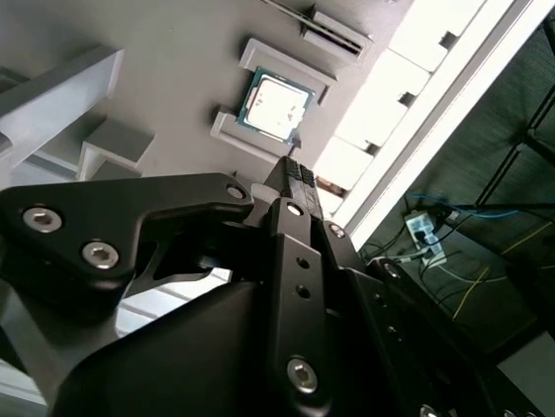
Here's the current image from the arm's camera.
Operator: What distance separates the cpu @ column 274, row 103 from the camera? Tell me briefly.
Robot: Depth: 9.4 inches.
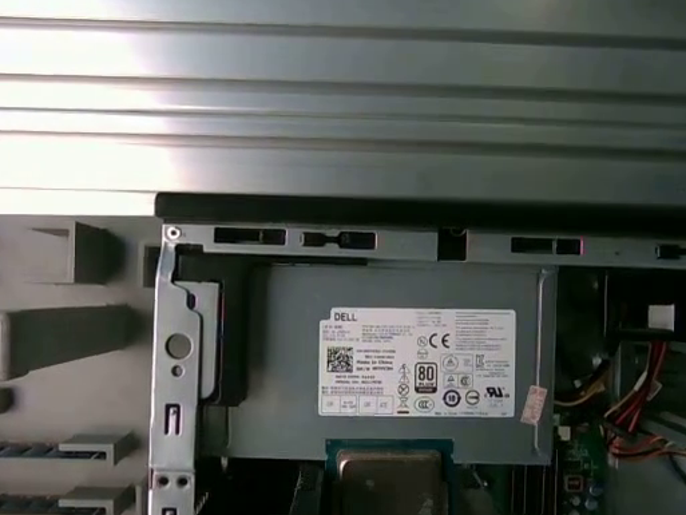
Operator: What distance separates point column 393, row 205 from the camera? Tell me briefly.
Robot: Depth: 7.9 inches.
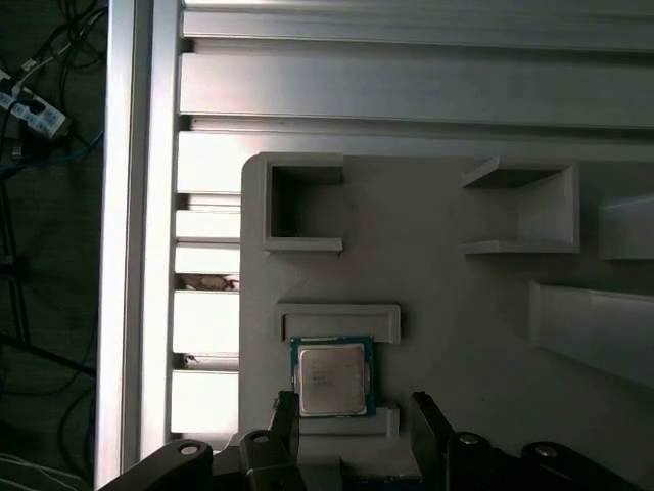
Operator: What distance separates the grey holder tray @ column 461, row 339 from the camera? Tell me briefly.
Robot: Depth: 7.7 inches.
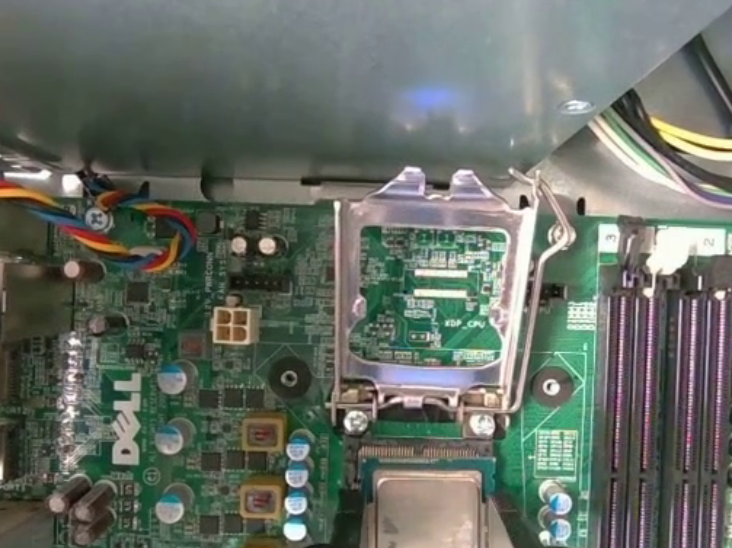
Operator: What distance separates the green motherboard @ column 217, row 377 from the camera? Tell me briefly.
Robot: Depth: 6.5 inches.
